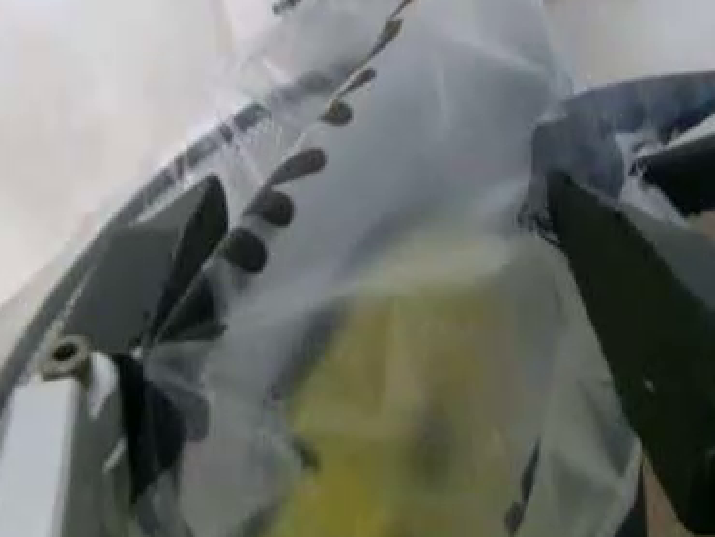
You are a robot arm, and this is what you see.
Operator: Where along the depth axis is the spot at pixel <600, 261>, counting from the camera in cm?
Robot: 11.9
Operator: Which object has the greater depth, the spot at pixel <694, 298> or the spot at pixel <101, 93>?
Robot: spot at pixel <101, 93>
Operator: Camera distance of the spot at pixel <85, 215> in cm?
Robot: 59.5
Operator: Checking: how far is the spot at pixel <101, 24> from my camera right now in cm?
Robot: 49.1
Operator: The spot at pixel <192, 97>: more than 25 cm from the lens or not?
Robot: Yes.
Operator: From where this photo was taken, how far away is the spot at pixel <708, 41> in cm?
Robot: 44.6
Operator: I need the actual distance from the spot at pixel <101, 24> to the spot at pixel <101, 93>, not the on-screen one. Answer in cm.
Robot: 5.1
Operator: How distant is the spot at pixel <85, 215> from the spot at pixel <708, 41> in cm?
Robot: 54.0
